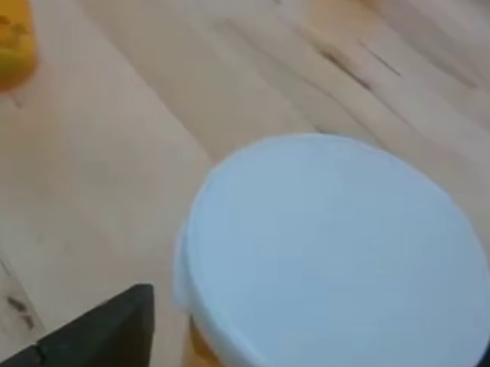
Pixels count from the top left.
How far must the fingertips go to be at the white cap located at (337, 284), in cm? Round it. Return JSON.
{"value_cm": 5}
